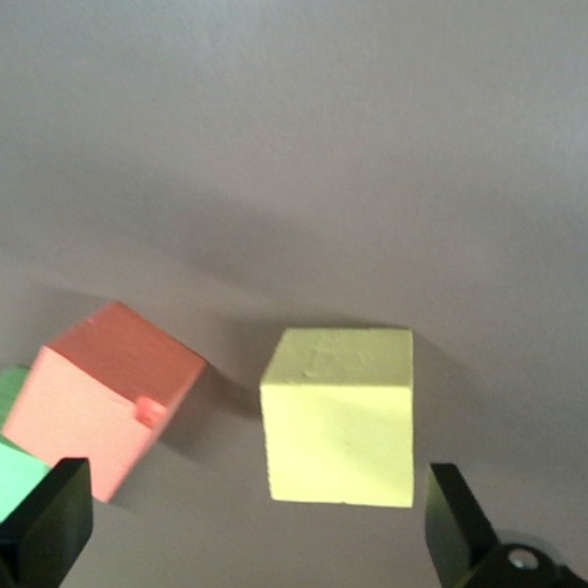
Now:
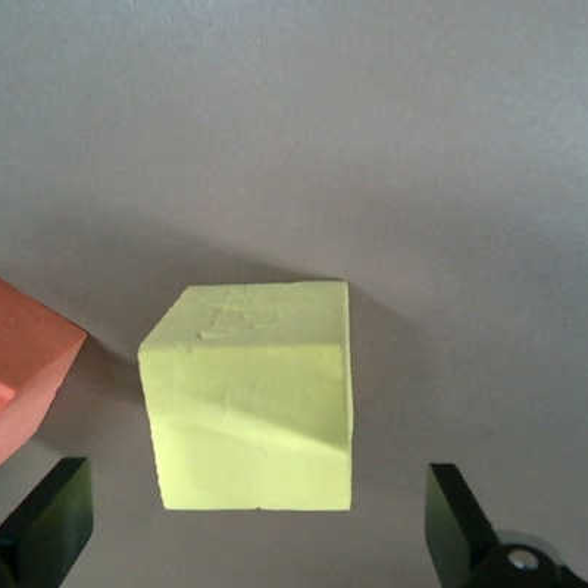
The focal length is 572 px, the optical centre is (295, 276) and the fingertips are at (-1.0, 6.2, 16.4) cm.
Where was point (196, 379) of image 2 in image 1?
[302, 407]
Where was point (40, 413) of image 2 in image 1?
[166, 421]
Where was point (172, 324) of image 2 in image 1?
[282, 363]
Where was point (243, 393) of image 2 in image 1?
[335, 418]
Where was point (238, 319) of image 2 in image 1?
[331, 361]
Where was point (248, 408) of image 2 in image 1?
[339, 429]
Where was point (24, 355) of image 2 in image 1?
[165, 378]
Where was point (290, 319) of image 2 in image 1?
[370, 363]
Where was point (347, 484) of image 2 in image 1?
[410, 487]
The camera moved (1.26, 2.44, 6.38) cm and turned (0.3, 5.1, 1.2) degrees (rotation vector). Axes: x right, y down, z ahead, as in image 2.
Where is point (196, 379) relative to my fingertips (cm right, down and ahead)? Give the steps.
In image 1: (302, 407)
Lens distortion: small
Corrected for the turn = (302, 407) rotated by (-0.3, -5.1, -1.2) degrees = (254, 411)
Parallax in x = 254 - 196 = 58 px
Pixels from centre = 254 - 295 = -41 px
Depth = (focal length * move right - pixels from centre * move ahead) / parallax = (572 * 1.26 - (-41) * 6.38) / 58 = (720.72 - (-261.58)) / 58 = 982.3 / 58 = 16.9 cm
Right of the camera = (x - centre x) * depth / focal length = (196 - 295) * 16.9 / 572 = -2.9 cm
Down from the camera = (y - centre y) * depth / focal length = (379 - 276) * 16.9 / 572 = 3.0 cm
Offset = (right, down, depth) - fingertips = (-2.9, 3.0, 16.9) - (-1.0, 6.2, 16.4) = (-1.9, -3.2, 0.5) cm
Between the fingers? no
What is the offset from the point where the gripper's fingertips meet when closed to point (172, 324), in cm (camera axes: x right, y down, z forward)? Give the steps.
In image 1: (282, 363)
Lens distortion: small
Corrected for the turn = (282, 363) rotated by (-0.3, -5.1, -1.2) degrees = (233, 367)
Parallax in x = 233 - 172 = 61 px
Pixels from centre = 233 - 295 = -62 px
Depth = (focal length * move right - pixels from centre * move ahead) / parallax = (572 * 1.26 - (-62) * 6.38) / 61 = (720.72 - (-395.56)) / 61 = 1116.28 / 61 = 18.3 cm
Right of the camera = (x - centre x) * depth / focal length = (172 - 295) * 18.3 / 572 = -3.9 cm
Down from the camera = (y - centre y) * depth / focal length = (324 - 276) * 18.3 / 572 = 1.5 cm
Offset = (right, down, depth) - fingertips = (-3.9, 1.5, 18.3) - (-1.0, 6.2, 16.4) = (-2.9, -4.7, 1.9) cm
Between the fingers? no
